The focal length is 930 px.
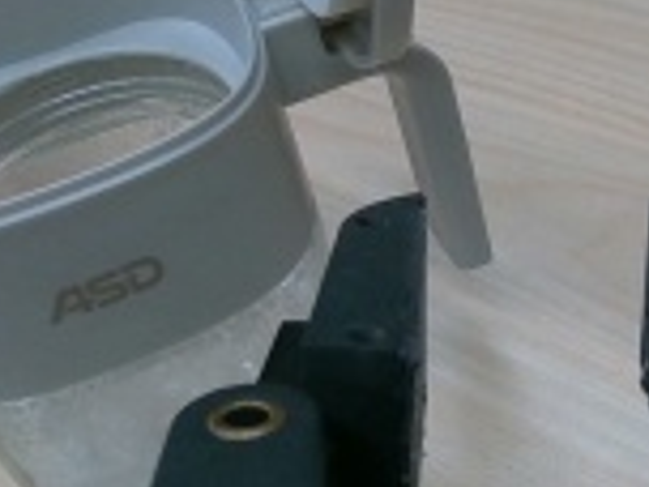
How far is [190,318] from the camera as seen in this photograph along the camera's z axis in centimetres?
15.3

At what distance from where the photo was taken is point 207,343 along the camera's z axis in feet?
0.518

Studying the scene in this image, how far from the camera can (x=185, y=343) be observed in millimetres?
156

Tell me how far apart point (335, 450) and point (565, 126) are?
0.744 feet

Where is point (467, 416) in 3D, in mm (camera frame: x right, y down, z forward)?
(34, 40, 216)

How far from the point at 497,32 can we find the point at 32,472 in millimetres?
221

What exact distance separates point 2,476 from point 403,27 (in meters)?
0.156

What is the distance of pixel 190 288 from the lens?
150 mm

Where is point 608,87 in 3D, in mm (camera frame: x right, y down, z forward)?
(92, -51, 290)

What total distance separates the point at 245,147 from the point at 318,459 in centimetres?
8.4

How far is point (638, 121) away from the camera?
275 millimetres

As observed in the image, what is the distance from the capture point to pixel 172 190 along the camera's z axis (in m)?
0.138

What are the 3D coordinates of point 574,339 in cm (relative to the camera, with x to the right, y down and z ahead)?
(6.2, 2.4, 22.4)

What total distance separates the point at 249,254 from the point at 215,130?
23mm

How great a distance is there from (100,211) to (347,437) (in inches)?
2.88

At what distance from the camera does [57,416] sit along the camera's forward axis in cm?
15.9

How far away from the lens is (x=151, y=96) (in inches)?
7.65

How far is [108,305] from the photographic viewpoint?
146 millimetres
